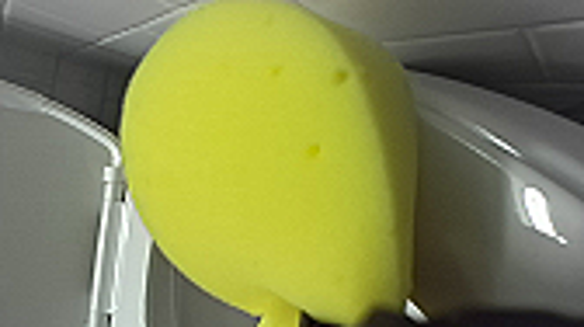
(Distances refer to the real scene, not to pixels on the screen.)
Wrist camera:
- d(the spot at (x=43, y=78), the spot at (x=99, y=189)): 37.8 cm
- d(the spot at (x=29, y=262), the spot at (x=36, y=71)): 42.1 cm
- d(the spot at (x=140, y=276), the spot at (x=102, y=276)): 6.4 cm
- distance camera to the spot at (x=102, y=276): 35.4 cm
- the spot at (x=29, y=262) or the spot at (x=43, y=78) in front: the spot at (x=29, y=262)
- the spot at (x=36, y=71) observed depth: 57.6 cm
